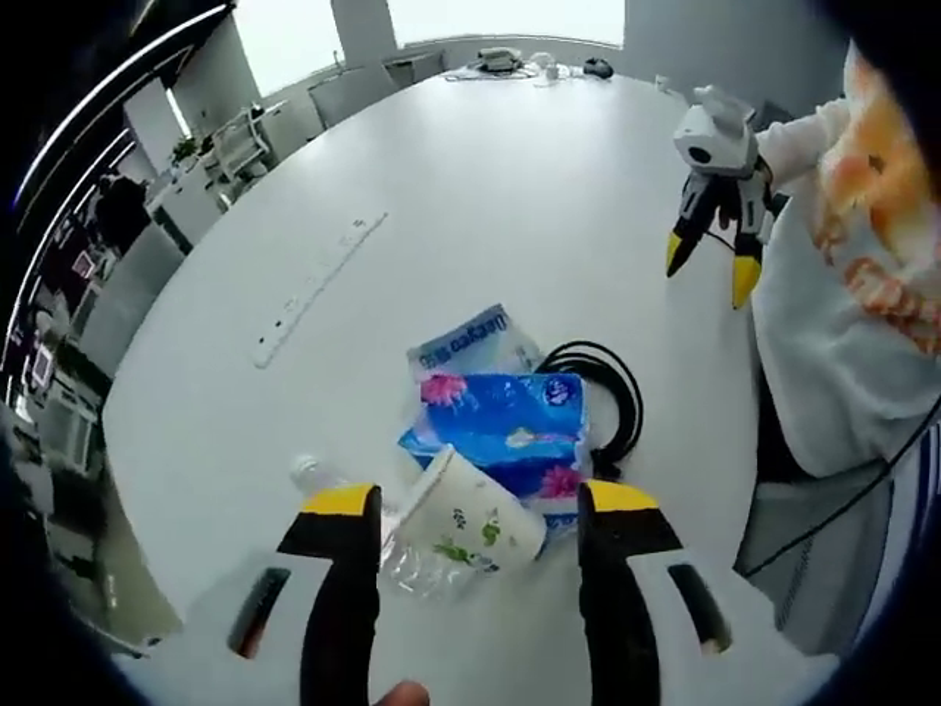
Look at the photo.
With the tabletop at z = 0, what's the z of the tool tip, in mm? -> 134 millimetres
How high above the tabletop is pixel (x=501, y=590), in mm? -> 0 millimetres
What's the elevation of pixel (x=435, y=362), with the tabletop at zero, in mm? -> 16 millimetres
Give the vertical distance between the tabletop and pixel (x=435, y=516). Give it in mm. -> 94 millimetres
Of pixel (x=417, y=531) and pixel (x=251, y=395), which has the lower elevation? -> pixel (x=251, y=395)
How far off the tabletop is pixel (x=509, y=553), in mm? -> 73 millimetres
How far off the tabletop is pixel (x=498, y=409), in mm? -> 46 millimetres
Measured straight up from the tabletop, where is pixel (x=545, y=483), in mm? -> 41 millimetres
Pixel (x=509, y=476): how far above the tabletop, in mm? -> 46 millimetres
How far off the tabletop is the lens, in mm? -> 267 millimetres
